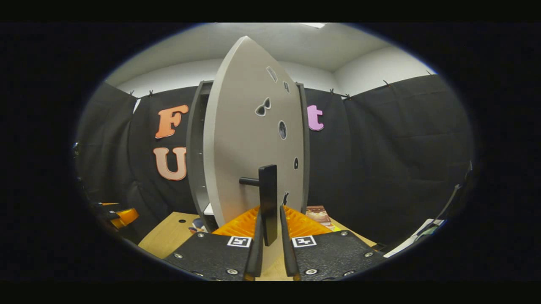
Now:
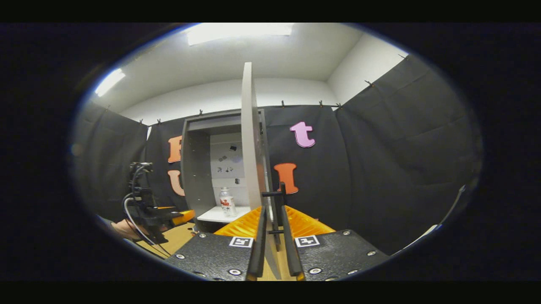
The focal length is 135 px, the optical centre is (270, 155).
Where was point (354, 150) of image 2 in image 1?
[359, 141]
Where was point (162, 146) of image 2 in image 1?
[149, 119]
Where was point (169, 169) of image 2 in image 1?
[155, 146]
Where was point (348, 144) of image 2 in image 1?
[352, 134]
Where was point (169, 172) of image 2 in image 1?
[155, 150]
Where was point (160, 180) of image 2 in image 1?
[144, 160]
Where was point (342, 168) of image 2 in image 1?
[345, 156]
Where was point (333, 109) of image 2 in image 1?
[342, 98]
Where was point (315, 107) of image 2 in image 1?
[326, 94]
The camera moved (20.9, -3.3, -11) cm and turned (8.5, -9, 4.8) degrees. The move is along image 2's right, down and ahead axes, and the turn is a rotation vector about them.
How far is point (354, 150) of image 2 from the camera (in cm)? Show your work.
Same point in image 1: (359, 141)
Lens distortion: too large to triangulate
Estimated depth ≈ 101.7 cm
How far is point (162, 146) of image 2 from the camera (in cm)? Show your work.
Same point in image 1: (149, 119)
Lens distortion: too large to triangulate
Estimated depth ≈ 105.6 cm
